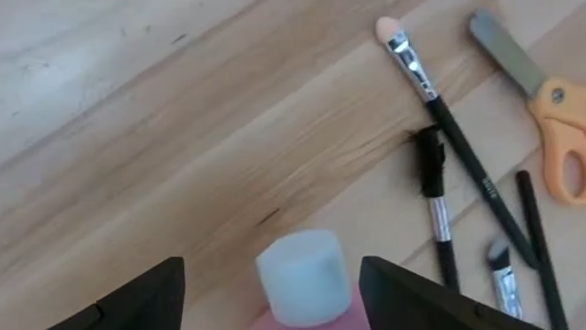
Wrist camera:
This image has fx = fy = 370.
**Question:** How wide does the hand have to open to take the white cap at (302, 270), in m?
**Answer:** 0.026

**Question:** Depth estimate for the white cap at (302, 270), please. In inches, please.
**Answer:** 4.5

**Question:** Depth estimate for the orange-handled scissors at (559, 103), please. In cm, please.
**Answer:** 17.3

